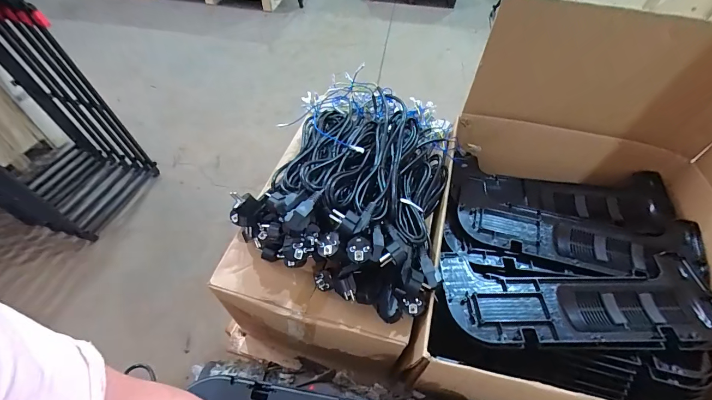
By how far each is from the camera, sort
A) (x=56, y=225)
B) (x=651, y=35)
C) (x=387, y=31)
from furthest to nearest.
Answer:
(x=387, y=31) > (x=56, y=225) > (x=651, y=35)

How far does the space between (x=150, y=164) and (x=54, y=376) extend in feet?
6.48

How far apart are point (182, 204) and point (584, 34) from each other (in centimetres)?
181.0

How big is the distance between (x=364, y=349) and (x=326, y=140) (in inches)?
14.50

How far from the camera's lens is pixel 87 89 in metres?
1.61

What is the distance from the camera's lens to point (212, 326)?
145.1 cm

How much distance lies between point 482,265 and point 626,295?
0.25 m

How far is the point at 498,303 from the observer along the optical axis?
598 mm

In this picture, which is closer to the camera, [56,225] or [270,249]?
[270,249]

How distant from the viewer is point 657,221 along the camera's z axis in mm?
723

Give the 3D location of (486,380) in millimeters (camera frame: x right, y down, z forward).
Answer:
(185, 256, 483)

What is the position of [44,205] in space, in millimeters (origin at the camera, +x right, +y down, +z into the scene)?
(-1432, 26, 1565)

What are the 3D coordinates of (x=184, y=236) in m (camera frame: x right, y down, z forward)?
(-0.844, 0.181, 1.675)

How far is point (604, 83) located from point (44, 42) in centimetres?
204.1

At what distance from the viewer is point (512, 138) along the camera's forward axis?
0.83 meters

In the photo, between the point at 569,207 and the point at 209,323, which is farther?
the point at 209,323

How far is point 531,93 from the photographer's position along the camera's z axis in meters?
0.73

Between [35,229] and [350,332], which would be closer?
[350,332]

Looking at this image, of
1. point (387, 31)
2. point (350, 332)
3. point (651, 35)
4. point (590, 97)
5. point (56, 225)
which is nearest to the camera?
point (350, 332)

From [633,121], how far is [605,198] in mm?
172

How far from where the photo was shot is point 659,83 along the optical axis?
2.186 feet

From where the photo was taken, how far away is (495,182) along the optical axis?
81.1cm

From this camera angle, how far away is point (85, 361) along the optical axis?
10.63 inches
